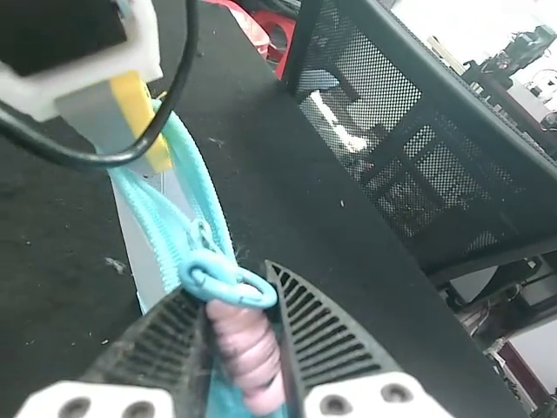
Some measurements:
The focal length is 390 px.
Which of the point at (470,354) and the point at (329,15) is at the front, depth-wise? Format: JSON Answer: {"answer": "point at (470,354)"}
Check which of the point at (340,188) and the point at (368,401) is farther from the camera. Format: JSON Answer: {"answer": "point at (340,188)"}
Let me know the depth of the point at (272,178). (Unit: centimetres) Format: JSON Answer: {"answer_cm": 45.1}
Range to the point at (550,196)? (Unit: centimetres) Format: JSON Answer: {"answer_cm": 44.4}
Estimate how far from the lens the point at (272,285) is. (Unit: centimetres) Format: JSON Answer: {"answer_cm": 12.1}
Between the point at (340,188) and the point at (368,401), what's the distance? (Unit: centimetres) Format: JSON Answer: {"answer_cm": 43.5}
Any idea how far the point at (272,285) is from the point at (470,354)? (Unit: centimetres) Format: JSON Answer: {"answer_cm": 40.8}
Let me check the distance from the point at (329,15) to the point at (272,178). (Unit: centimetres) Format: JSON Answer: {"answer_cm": 27.9}
